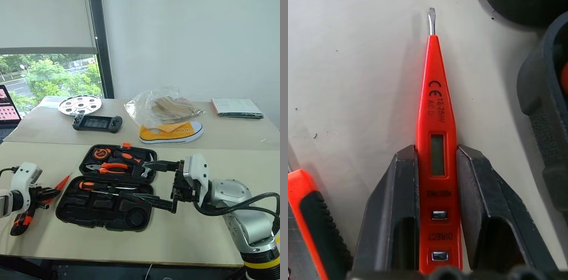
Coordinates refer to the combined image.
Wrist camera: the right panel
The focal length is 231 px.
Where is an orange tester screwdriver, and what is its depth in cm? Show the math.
Position in the image: (436, 116)
Edge pixels: (415, 140), (455, 140)
Apparent size = 455 - 415 = 40 px
Real size ≈ 1.6 cm
Depth = focal length * real size / apparent size = 231 * 1.6 / 40 = 9.2 cm
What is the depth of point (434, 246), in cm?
8.6
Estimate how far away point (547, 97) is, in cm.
8.6
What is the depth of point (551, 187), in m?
0.099
